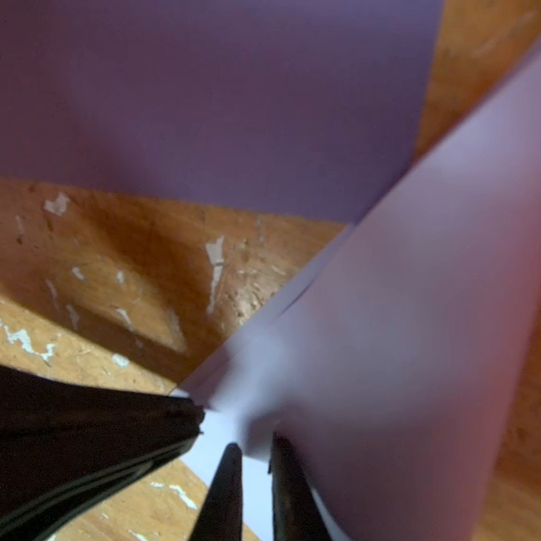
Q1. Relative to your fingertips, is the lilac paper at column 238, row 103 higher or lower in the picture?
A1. higher

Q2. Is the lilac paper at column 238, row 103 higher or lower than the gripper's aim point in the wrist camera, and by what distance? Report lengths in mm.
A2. 89 up

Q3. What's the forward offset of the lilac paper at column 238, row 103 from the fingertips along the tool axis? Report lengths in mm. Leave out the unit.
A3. 15

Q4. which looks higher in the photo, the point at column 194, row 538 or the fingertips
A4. the fingertips

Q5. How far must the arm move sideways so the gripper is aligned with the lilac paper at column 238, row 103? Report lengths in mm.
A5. 4 to the left

